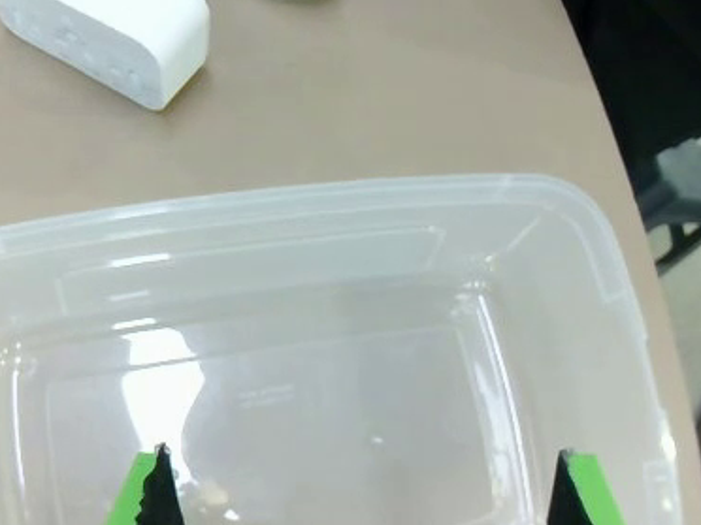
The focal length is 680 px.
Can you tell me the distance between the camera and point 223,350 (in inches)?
14.18

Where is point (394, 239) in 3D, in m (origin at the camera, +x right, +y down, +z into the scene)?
(0.022, -0.011, 0.338)

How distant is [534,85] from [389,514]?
0.304 metres

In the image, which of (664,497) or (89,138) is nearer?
(664,497)

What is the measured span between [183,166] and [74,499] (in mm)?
198

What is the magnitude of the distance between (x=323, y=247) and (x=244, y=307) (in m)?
0.064

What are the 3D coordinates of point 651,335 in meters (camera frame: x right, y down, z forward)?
(0.196, 0.047, 0.416)

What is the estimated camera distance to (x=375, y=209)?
30.6 centimetres

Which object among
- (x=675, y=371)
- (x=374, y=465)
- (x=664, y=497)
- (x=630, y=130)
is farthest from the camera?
(x=630, y=130)

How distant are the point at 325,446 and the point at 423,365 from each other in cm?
7.2

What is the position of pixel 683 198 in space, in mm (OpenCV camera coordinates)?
(568, -110, 1076)

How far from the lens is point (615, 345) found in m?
0.309

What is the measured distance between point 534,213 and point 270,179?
156mm

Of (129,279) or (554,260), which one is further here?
(554,260)

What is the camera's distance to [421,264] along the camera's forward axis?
0.374m

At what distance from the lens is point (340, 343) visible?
1.231 feet

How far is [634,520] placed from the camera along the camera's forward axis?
292 millimetres

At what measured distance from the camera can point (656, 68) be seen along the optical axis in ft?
2.079

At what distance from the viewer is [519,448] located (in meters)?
0.377

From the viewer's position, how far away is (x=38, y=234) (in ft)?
0.860

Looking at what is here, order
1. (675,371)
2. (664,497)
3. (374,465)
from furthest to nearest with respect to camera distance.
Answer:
(675,371)
(374,465)
(664,497)

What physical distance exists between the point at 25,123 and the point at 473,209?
26.9 centimetres

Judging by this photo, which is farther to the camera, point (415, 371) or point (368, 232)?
point (415, 371)
